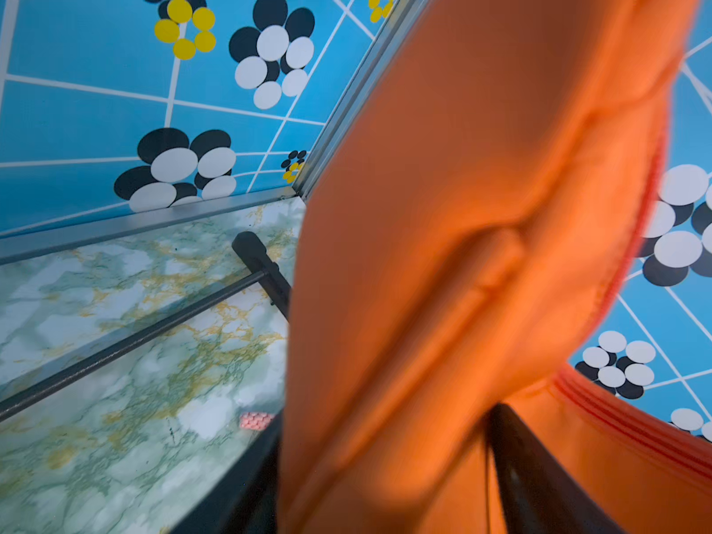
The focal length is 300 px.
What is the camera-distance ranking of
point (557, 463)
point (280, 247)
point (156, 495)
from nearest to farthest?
point (557, 463), point (156, 495), point (280, 247)

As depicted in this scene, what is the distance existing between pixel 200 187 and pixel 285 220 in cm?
13.6

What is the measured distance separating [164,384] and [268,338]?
0.118 meters

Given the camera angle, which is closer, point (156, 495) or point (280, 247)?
point (156, 495)

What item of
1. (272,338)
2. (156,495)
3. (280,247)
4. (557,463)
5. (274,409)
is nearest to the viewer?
(557,463)

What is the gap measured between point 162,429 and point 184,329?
97mm

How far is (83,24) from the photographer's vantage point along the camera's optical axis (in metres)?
0.252

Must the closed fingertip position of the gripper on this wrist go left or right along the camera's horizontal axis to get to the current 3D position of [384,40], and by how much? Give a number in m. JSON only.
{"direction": "right", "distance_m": 0.034}

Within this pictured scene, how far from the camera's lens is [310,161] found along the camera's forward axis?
23.71 inches

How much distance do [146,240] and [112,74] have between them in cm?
17.8

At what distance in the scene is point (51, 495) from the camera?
266 millimetres

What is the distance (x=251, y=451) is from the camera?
0.077 metres

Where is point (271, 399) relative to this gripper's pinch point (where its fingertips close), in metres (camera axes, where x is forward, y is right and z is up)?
(0.287, -0.110, -0.103)

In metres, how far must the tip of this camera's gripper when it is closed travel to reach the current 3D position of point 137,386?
0.324

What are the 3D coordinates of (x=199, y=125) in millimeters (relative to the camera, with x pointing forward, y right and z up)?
(390, -192, 167)

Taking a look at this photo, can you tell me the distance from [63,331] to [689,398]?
77.3cm

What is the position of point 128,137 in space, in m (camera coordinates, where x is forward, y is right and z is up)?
(0.349, -0.244, 0.133)

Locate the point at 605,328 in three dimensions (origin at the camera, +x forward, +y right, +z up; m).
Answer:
(0.428, 0.391, -0.091)

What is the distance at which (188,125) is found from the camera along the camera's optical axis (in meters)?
0.382

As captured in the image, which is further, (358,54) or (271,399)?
(358,54)

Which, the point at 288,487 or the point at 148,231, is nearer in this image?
the point at 288,487

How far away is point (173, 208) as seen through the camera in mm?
464

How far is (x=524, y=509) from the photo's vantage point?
70 millimetres

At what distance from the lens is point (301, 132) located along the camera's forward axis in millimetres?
524

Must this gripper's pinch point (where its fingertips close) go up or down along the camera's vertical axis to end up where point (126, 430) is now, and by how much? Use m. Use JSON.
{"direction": "down", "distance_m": 0.091}

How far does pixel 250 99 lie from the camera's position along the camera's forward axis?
0.404 metres

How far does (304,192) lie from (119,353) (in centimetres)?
40.5
